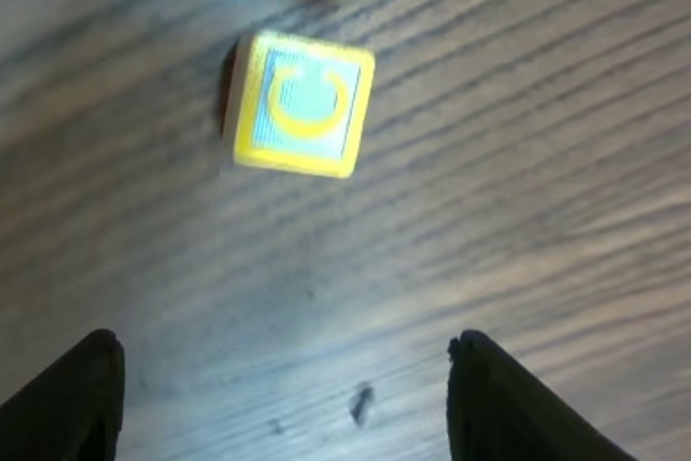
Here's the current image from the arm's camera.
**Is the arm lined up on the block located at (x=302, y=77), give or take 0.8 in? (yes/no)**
No.

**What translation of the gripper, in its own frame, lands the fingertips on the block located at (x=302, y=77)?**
Right 0.2 in, up 1.2 in, forward 2.2 in.

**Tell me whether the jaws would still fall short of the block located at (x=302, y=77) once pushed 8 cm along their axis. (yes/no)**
No.

